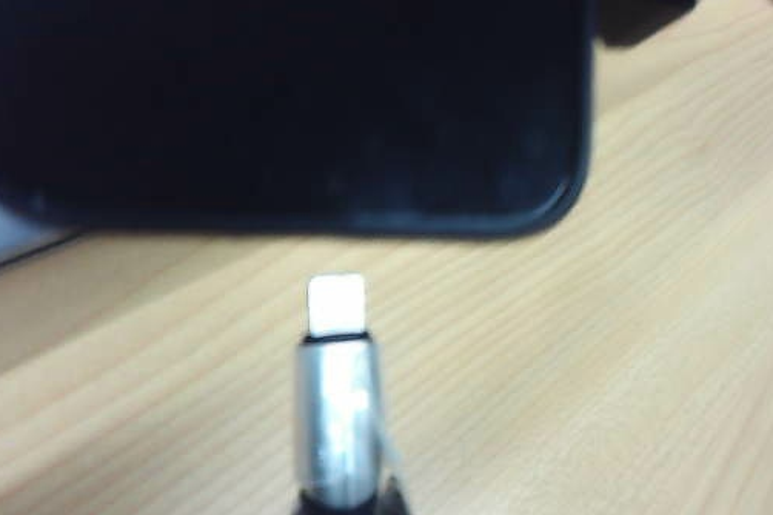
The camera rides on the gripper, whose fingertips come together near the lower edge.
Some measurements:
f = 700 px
In this image, the depth of the phone at 273,36 is roughly 8.6 cm.
The left-right offset of the phone at 273,36 with respect to the end effector is 0.9 cm left.
